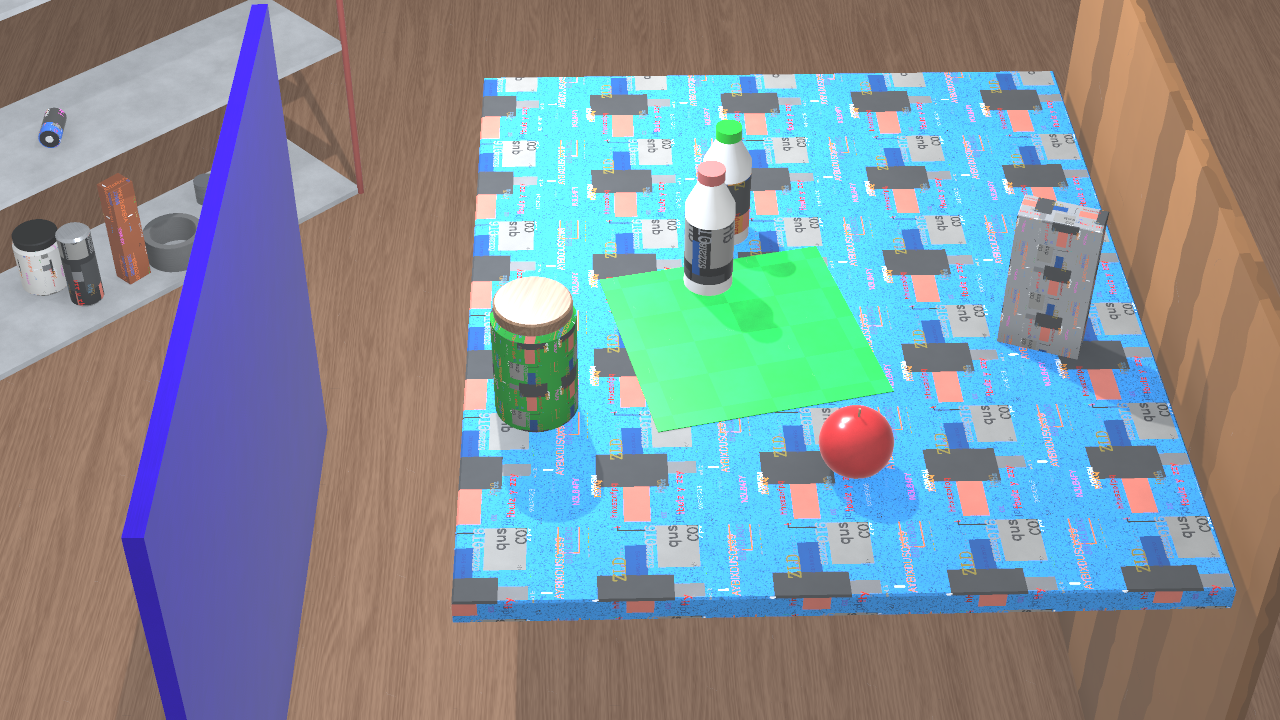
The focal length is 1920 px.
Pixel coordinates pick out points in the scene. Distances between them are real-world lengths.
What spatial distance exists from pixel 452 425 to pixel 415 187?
2.028 feet

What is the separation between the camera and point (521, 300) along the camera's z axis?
1.89 metres

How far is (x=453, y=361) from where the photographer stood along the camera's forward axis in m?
2.99

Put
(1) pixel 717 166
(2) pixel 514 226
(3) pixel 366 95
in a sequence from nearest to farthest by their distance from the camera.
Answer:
(1) pixel 717 166 → (2) pixel 514 226 → (3) pixel 366 95

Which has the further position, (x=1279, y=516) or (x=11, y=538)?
(x=11, y=538)

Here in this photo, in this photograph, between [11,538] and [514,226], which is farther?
[11,538]

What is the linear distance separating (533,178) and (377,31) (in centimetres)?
154.3

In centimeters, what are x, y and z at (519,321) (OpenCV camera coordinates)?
(-11.7, -3.7, 186.5)

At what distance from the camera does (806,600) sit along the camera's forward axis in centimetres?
179.1

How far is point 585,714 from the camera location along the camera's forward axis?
2462 millimetres

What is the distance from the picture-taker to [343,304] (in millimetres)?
3091

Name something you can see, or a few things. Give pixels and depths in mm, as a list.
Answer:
- box (1051, 276): 1988 mm

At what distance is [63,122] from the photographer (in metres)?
2.92

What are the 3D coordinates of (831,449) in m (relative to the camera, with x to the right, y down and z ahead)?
(0.187, 0.087, 1.872)

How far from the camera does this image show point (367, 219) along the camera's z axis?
3.27 m

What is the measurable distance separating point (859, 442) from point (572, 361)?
296 millimetres

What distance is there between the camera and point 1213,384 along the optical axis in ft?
6.32

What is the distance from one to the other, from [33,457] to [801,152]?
49.32 inches
